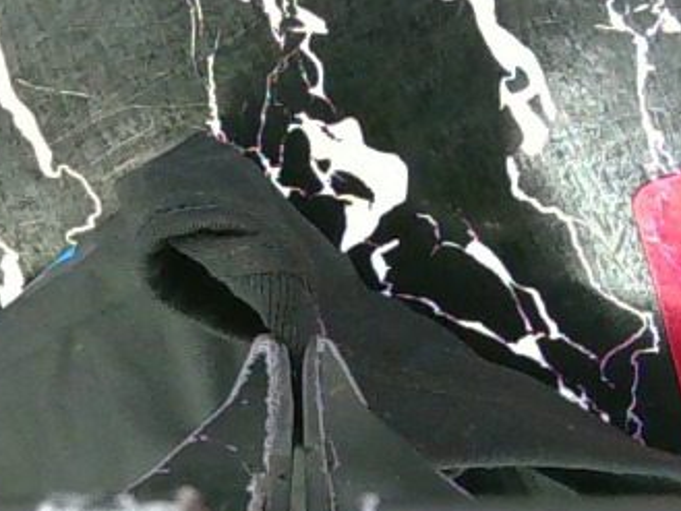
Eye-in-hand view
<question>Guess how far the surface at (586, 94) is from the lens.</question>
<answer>22.9 centimeters</answer>
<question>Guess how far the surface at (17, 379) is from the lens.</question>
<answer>26.7 centimeters</answer>
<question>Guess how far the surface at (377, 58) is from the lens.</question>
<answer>23.4 centimeters</answer>
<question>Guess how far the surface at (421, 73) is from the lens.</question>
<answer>23.3 centimeters</answer>
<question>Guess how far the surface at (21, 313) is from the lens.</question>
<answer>26.5 centimeters</answer>
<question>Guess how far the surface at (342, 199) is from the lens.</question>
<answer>24.7 centimeters</answer>
